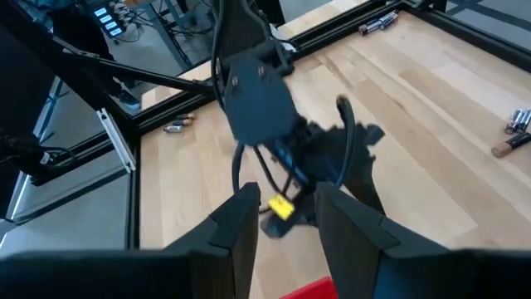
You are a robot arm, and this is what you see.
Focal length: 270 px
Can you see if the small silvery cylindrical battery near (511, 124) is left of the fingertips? No.
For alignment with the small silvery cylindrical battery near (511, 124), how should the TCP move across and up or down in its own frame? Right 34.4 cm, down 4.9 cm.
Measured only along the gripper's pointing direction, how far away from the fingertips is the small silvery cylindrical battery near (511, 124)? About 27.7 cm.
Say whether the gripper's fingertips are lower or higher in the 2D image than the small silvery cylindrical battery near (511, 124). Lower.
